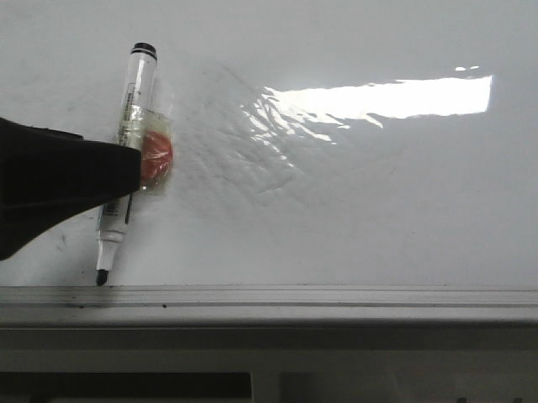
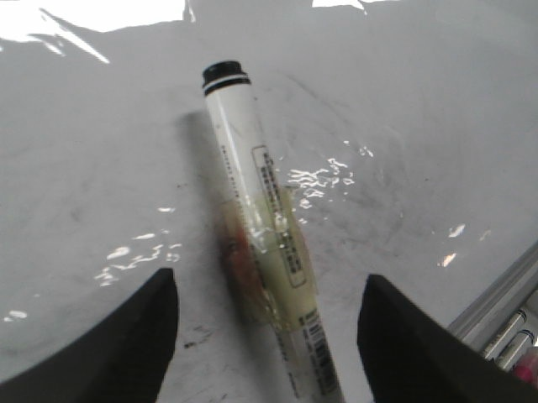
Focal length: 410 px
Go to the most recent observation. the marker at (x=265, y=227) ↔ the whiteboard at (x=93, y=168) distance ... 0.056m
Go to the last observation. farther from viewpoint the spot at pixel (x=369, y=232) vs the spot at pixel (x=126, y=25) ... the spot at pixel (x=369, y=232)
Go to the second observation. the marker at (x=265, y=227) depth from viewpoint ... 0.111m
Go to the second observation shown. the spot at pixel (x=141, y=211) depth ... 0.130m
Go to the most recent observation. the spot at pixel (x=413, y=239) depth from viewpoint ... 0.204m
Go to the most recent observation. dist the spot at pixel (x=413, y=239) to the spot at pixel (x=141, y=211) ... 0.135m
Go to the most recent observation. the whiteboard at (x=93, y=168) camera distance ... 0.124m
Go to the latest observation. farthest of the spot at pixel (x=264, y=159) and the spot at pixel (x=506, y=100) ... the spot at pixel (x=506, y=100)
